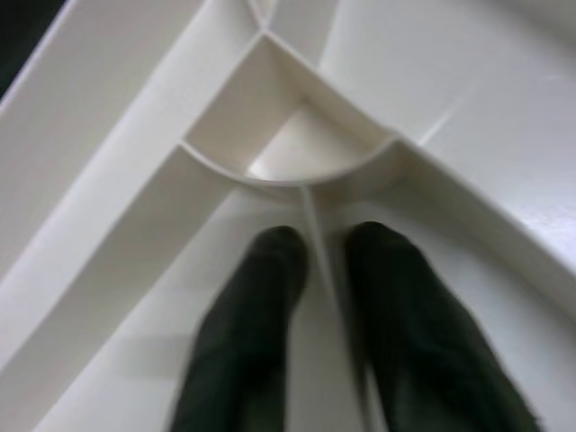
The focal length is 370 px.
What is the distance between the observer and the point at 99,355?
13.2cm

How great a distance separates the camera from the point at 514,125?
95 mm

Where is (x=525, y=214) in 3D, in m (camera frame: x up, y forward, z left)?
(0.000, 0.088, -0.057)

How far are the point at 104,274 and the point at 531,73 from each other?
0.438 ft

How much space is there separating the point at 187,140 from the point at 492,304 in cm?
8.8

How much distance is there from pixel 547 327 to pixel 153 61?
148 millimetres

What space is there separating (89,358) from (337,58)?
0.439 ft

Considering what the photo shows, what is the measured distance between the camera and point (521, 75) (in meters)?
0.097

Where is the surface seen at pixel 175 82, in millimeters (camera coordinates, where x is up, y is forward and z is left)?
(49, 134, 43)

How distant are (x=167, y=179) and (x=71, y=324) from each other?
0.058 metres

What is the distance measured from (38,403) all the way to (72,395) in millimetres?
10

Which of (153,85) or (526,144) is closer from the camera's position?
(526,144)

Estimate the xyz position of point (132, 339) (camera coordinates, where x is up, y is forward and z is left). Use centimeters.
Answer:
(-4.4, 12.8, 5.6)

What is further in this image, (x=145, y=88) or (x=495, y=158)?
(x=145, y=88)

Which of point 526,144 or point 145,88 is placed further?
point 145,88

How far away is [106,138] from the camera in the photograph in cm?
14.1

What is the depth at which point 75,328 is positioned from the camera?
116 millimetres

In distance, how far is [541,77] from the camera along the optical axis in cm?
9.6

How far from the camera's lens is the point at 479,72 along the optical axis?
101mm

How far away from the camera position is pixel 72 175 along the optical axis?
0.141 meters

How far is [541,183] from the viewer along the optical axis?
8.9cm
